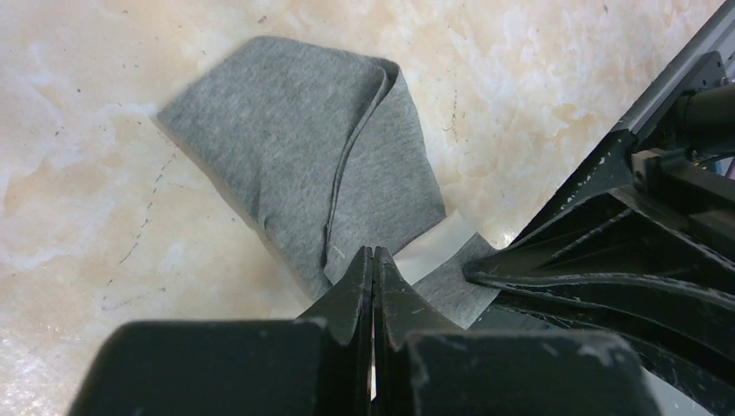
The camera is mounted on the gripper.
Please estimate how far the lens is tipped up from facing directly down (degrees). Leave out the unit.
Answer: 28
